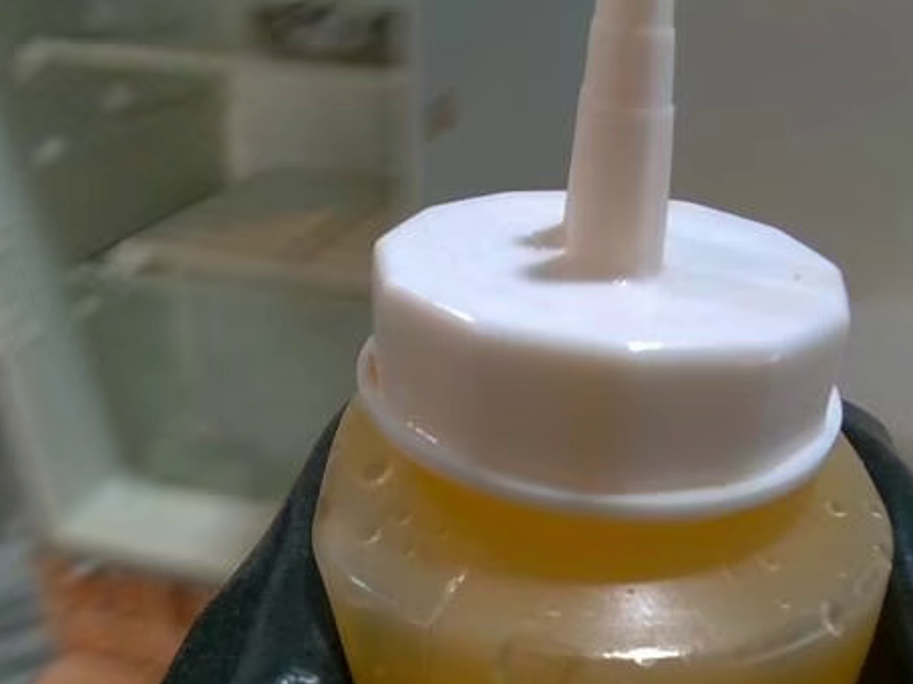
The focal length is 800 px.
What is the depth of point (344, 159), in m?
0.85
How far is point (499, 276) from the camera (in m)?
0.06
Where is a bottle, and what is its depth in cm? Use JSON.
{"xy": [602, 534], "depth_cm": 5.6}
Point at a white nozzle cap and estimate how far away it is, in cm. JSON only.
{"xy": [531, 336], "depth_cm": 5.4}
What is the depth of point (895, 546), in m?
0.06
